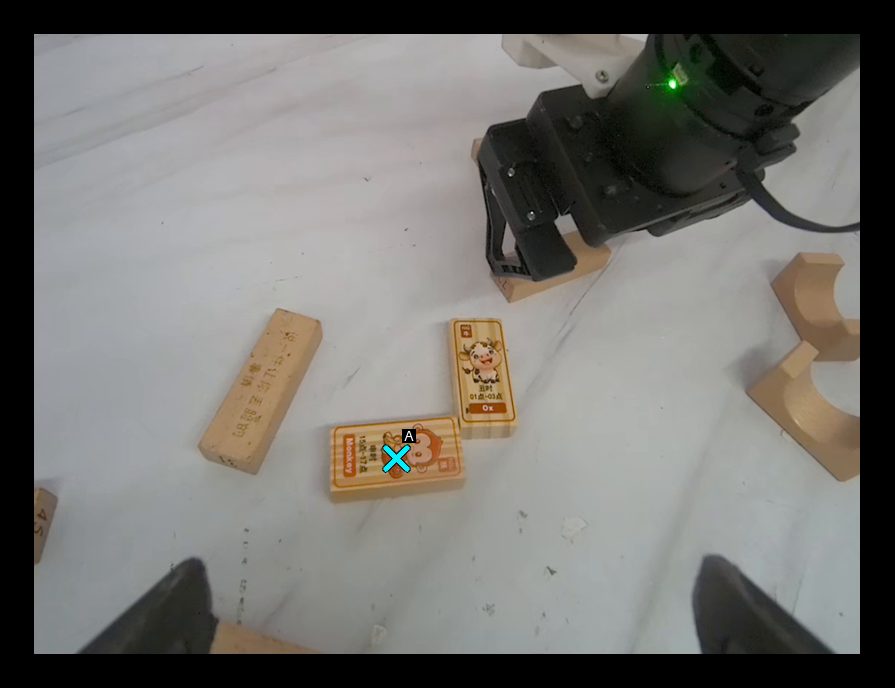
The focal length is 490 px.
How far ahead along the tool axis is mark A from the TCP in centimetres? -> Something like 10.9 cm.
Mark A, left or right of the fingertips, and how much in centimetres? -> My estimate is 2.4 cm left.
